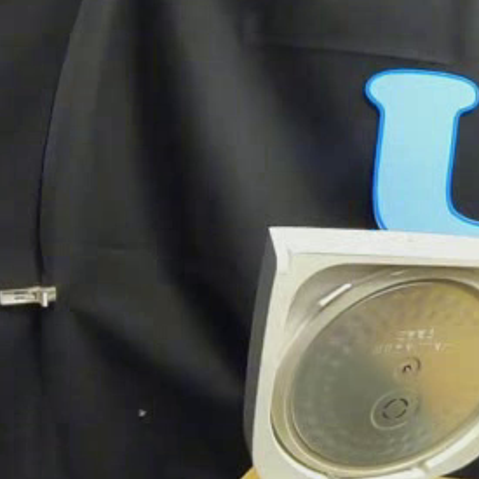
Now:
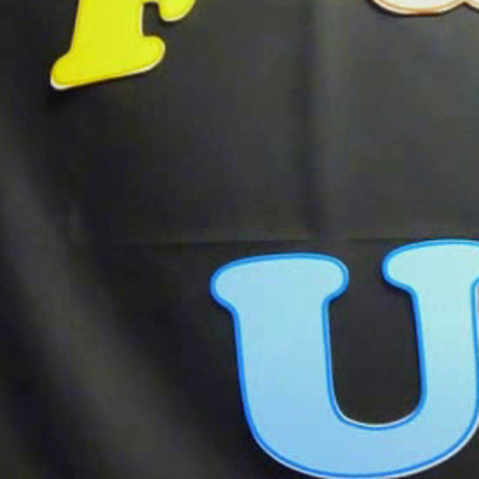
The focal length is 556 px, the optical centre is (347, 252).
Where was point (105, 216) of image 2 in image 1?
[280, 28]
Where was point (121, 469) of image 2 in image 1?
[247, 238]
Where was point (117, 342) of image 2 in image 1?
[271, 128]
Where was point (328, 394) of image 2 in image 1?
[445, 188]
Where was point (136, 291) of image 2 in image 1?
[297, 89]
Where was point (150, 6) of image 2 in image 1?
out of view
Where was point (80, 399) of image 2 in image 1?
[226, 173]
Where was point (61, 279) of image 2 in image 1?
[229, 73]
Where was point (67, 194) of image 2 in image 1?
[245, 6]
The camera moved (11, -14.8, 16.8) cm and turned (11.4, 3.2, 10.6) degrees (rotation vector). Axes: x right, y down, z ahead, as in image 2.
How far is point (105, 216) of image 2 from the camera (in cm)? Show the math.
In image 1: (280, 28)
Lens distortion: too large to triangulate
Estimated depth: about 67.9 cm
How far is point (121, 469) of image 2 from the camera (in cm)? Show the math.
In image 1: (247, 238)
Lens distortion: too large to triangulate
Estimated depth: about 62.3 cm
